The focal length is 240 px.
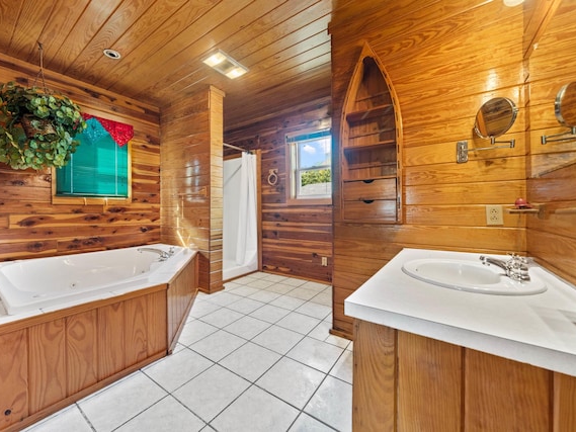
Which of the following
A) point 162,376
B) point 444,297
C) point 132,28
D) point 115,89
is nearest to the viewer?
point 444,297

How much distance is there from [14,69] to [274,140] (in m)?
2.73

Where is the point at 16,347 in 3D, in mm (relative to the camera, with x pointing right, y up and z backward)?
(-1280, -620, -1078)

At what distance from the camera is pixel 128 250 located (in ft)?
8.92

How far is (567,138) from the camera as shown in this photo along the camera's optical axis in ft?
3.32

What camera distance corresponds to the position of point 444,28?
1503 mm

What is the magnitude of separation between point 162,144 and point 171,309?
2404 millimetres

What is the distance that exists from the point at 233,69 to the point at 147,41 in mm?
754

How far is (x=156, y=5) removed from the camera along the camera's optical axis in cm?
163

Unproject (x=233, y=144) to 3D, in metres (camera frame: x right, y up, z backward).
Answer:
(-0.94, 1.22, -4.04)

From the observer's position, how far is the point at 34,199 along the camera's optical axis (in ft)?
7.33

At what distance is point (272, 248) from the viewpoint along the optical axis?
11.8 feet

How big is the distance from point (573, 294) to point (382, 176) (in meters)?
1.07

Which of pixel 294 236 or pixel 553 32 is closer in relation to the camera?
pixel 553 32

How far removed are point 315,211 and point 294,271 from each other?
914 mm

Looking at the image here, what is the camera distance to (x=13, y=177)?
2.11 meters

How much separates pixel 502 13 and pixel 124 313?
2.78 m

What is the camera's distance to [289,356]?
165 centimetres

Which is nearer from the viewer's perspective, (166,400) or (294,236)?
(166,400)

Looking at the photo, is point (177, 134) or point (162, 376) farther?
point (177, 134)

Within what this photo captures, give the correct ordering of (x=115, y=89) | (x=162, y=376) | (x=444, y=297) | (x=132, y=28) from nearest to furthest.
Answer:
1. (x=444, y=297)
2. (x=162, y=376)
3. (x=132, y=28)
4. (x=115, y=89)

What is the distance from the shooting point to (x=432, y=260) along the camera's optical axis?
1238 millimetres

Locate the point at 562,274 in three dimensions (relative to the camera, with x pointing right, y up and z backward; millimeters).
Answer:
(1038, -223, -949)
